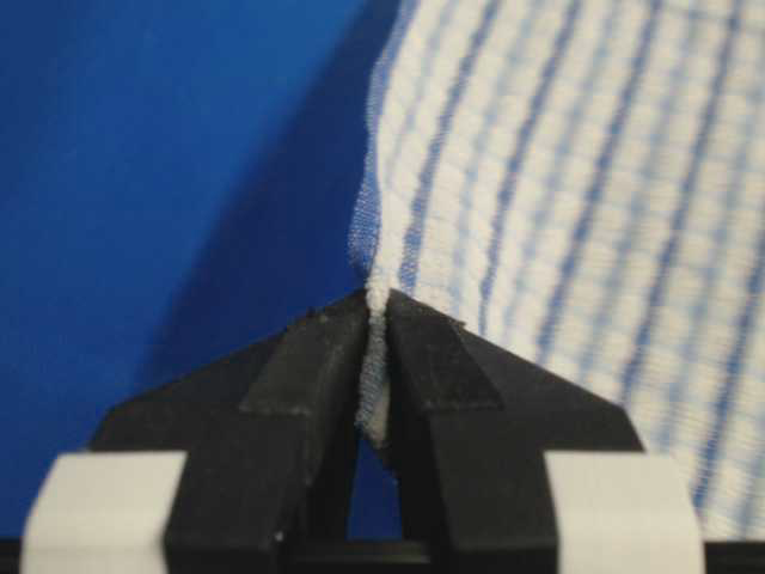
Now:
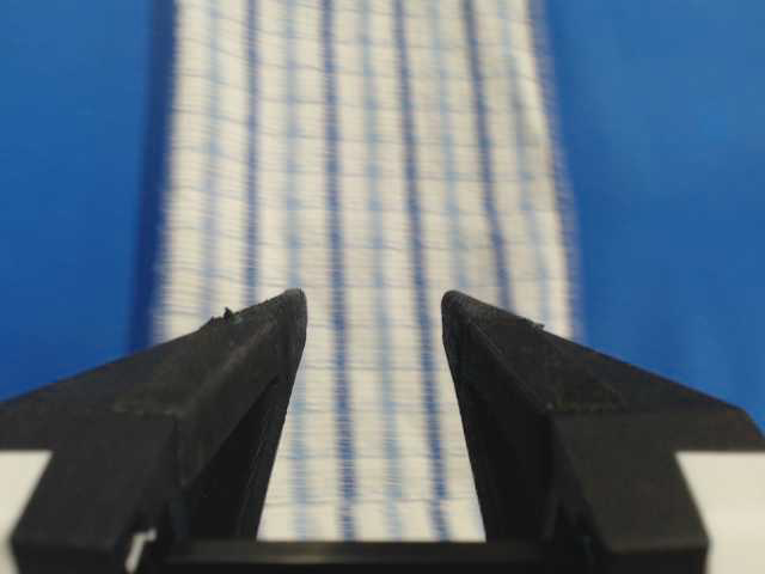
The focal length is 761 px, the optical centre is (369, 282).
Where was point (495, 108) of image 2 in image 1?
out of view
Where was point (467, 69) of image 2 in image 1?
out of view
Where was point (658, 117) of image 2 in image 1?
out of view
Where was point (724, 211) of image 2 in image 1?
out of view
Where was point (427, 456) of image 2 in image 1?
out of view
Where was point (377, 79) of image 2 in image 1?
out of view
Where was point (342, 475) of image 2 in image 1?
out of view
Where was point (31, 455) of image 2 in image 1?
on the gripper
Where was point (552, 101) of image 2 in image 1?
out of view
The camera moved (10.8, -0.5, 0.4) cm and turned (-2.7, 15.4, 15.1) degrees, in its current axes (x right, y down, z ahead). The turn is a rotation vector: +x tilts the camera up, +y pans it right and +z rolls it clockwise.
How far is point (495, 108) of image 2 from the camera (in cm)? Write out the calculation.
In image 1: out of view, so can't triangulate
Estimated depth ≈ 27.6 cm
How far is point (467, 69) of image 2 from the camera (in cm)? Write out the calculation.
In image 1: out of view, so can't triangulate
Estimated depth ≈ 28.0 cm
